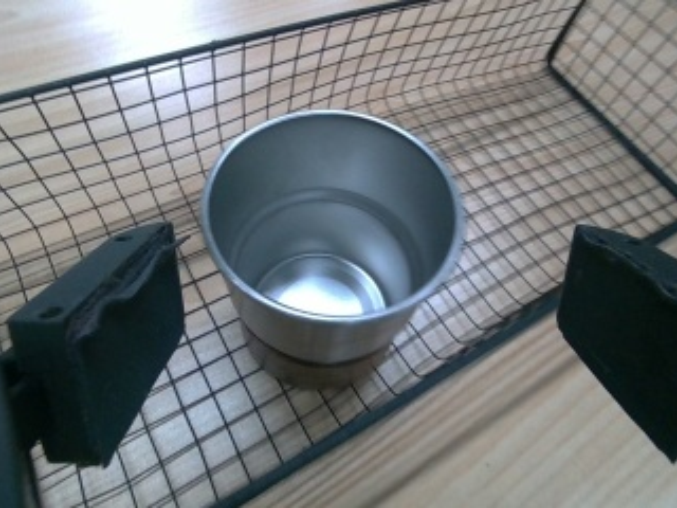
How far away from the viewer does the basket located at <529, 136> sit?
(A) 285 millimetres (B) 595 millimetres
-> A
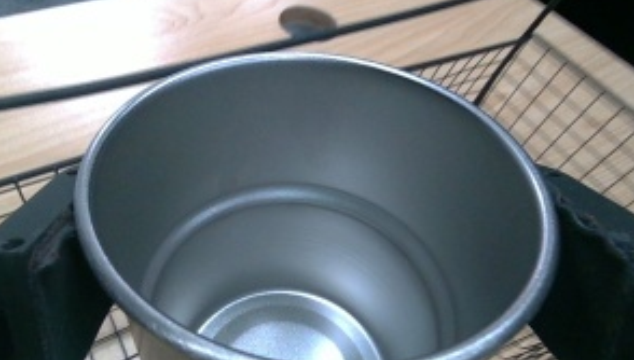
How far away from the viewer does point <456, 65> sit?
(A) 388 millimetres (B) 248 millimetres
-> A
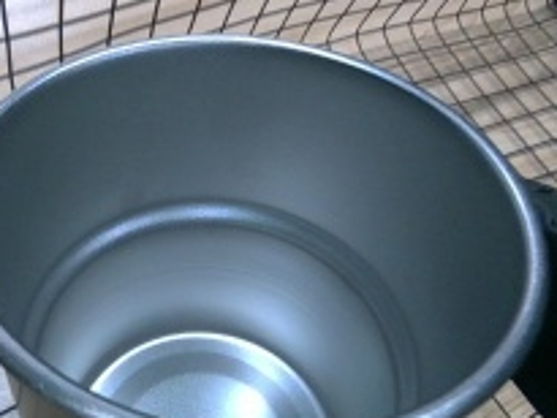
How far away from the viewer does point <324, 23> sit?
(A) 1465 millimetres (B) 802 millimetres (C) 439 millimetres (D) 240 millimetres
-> D
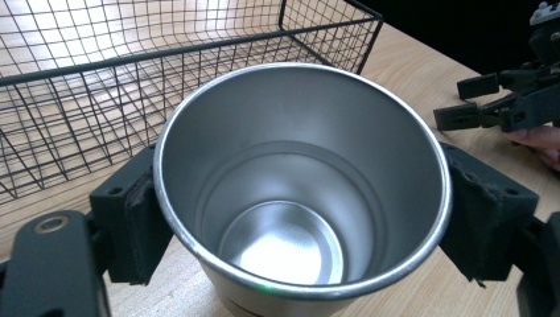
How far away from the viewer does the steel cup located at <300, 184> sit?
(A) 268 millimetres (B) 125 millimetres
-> B
